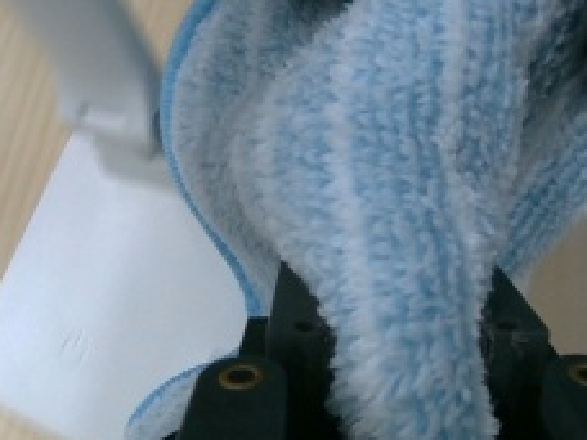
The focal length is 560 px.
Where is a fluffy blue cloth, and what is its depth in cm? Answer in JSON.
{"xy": [395, 142], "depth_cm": 8.0}
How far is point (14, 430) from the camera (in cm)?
19.0
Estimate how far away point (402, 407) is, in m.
0.07
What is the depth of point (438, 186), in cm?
7.9
